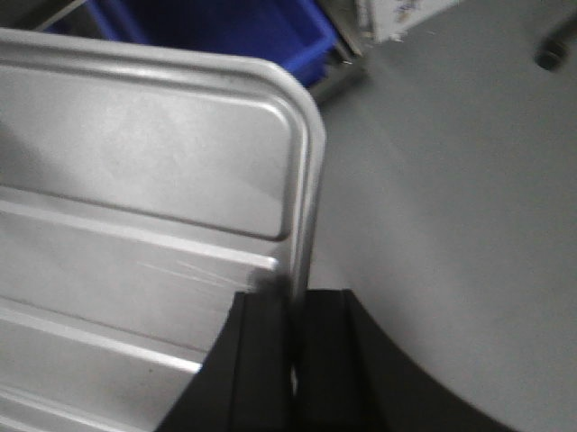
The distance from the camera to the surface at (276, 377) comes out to 8.0 centimetres.
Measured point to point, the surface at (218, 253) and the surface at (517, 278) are 102.6 centimetres apart.
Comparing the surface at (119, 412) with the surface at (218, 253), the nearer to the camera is the surface at (218, 253).
